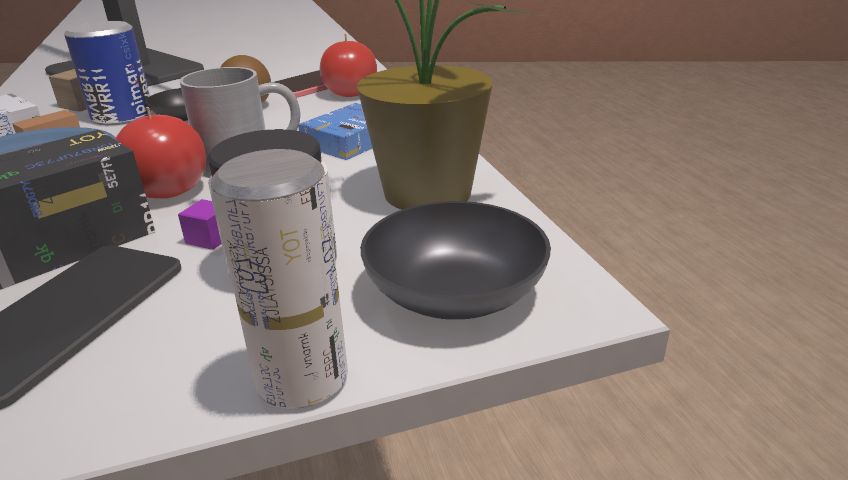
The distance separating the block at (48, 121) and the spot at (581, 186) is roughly 1776 millimetres.
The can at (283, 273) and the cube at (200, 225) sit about 220 millimetres from each other.
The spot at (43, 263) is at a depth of 466 millimetres.
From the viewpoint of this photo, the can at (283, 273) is 293 millimetres away.
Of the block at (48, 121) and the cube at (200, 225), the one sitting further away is the block.
